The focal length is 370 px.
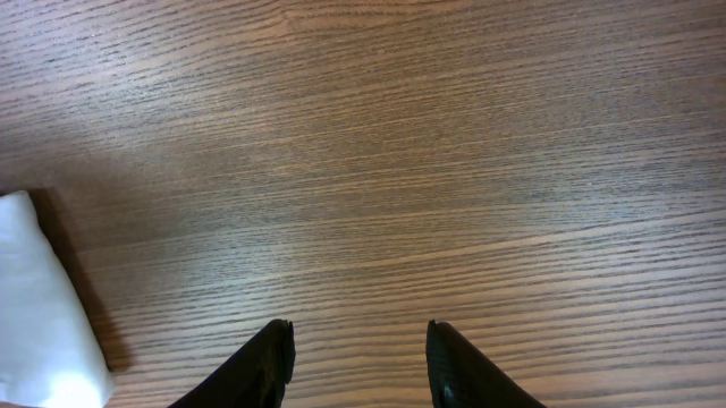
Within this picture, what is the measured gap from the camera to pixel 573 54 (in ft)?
0.531

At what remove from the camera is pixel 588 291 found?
21.0 centimetres

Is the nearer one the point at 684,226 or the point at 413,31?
the point at 413,31

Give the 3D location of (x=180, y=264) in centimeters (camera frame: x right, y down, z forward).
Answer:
(-10.8, 3.7, 22.1)

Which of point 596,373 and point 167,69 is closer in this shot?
point 167,69

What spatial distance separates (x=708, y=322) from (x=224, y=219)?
285 millimetres

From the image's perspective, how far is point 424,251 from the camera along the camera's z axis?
20.6 cm

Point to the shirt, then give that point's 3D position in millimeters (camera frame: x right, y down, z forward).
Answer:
[33, 306], at (-207, 66, 231)

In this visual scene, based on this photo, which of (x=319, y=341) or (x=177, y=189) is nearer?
(x=177, y=189)

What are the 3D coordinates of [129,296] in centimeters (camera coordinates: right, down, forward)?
(-14.7, 6.0, 23.3)

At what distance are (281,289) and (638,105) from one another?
8.21 inches

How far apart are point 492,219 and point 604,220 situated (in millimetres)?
58

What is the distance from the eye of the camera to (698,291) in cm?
20.5

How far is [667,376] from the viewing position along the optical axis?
23.1 cm

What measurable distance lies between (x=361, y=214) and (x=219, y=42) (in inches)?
4.28

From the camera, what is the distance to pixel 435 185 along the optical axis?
0.624ft

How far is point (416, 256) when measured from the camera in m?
0.208

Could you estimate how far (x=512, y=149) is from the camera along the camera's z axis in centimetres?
18.0
